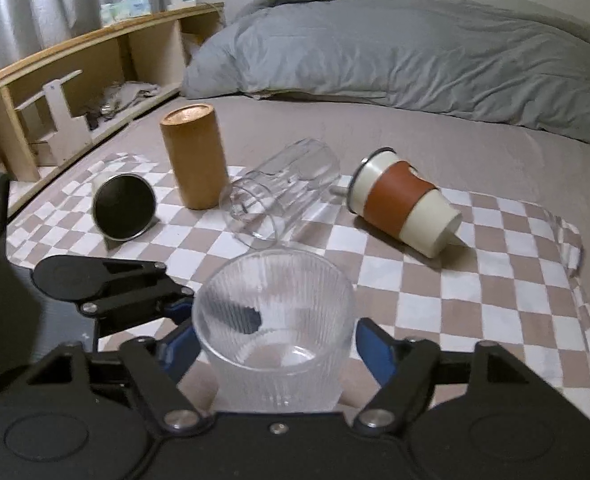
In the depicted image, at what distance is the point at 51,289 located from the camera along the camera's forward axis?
5.23 inches

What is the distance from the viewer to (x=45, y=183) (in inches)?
23.82

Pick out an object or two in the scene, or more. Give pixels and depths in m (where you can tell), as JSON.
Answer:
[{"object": "grey duvet", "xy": [409, 51], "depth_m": 0.780}, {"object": "tan cylinder", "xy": [195, 154], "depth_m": 0.361}, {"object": "metal cup", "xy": [123, 208], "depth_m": 0.371}, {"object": "clear tumbler", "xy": [280, 194]}]

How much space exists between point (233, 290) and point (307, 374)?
0.058 m

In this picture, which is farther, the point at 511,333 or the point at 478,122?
the point at 478,122

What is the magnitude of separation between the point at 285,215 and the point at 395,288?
12.3cm

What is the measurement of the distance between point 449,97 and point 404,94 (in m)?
0.127

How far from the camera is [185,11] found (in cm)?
93.8

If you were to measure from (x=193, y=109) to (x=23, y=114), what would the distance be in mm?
638

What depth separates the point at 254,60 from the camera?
2.866 feet

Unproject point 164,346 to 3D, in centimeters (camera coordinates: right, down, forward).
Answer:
(-4.5, 3.6, 10.5)

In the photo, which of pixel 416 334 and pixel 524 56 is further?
pixel 524 56

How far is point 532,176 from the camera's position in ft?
1.816

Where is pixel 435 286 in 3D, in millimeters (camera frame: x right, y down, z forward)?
(128, 42, 284)

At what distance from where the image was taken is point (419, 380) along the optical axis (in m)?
0.071

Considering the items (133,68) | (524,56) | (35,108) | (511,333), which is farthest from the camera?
(133,68)

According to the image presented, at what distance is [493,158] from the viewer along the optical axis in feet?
2.003

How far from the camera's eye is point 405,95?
2.676 feet
